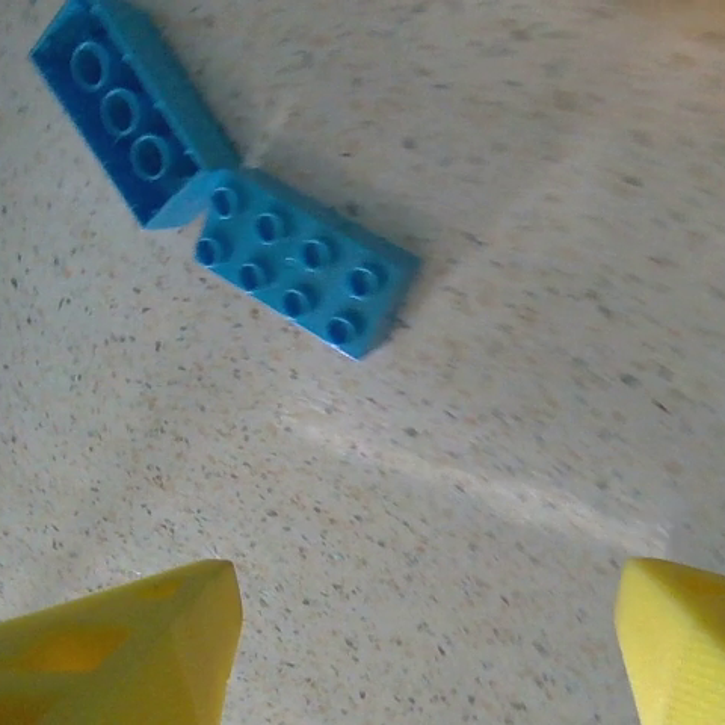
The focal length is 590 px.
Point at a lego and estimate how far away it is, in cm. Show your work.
Location: (101, 56)
Edge pixels: (86, 139), (185, 73)
Size in pixels = sqrt((185 - 86)^2 + (139 - 73)^2) = 119 px
Actual size: about 3.7 cm
Depth = focal length * actual size / size in pixels = 590 * 3.7 / 119 = 18.3 cm
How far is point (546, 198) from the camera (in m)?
0.164
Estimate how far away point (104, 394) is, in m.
0.240
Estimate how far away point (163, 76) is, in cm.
17.5
